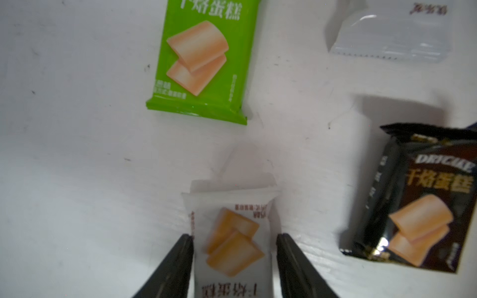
### If the box drawn around the black packet at pixel [415, 224] is expanded until it covers the white packet at pixel [231, 229] too, which vertical edge of the box stays where it was, the right or left one?
right

### If a cloth is pulled across the picture starting from the left edge, which gets covered first: the green packet at pixel [209, 28] or the black packet at pixel [415, 224]?
the green packet

